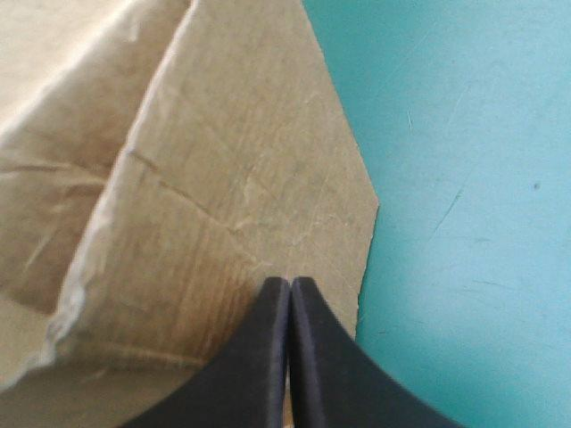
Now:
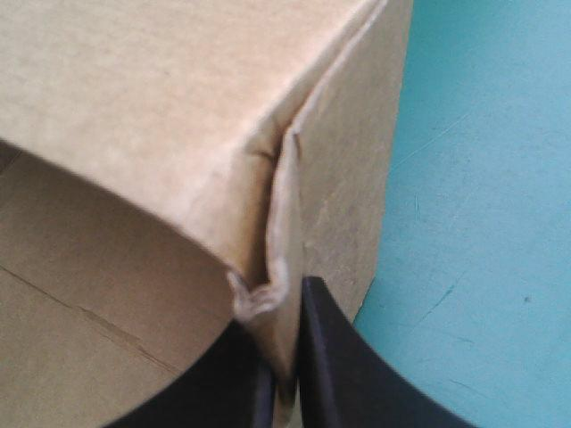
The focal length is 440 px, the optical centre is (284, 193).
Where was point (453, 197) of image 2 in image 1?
[444, 102]
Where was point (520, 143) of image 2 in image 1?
[503, 29]
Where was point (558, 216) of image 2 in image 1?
[555, 94]
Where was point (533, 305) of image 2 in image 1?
[544, 189]
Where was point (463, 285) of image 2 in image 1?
[470, 187]
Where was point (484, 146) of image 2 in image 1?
[466, 42]
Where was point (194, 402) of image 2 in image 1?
on the gripper
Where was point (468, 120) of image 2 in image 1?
[446, 19]
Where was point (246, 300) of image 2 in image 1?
moved
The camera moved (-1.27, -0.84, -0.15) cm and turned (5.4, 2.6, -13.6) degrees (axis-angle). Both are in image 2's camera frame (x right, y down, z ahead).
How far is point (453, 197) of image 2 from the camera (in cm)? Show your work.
In image 1: (444, 102)
Lens distortion: small
Corrected for the turn = (444, 102) rotated by (-5.4, -2.6, 13.6) degrees = (432, 182)
Shift in x = 432 - 453 = -21 px
Pixels from centre = 432 - 284 = 148 px
Depth = (focal length × move right - pixels from centre × move ahead) / shift = (440 × (-1.27) - 148 × (-0.15)) / (-21) = (-558.8 - (-22.2)) / (-21) = -536.6 / (-21) = 25.6 cm
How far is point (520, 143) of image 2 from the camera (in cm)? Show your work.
In image 1: (503, 29)
Lens distortion: small
Corrected for the turn = (503, 29) rotated by (-5.4, -2.6, 13.6) degrees = (500, 128)
Shift in x = 500 - 520 = -20 px
Pixels from centre = 500 - 284 = 216 px
Depth = (focal length × move right - pixels from centre × move ahead) / shift = (440 × (-1.27) - 216 × (-0.15)) / (-20) = (-558.8 - (-32.4)) / (-20) = -526.4 / (-20) = 26.3 cm
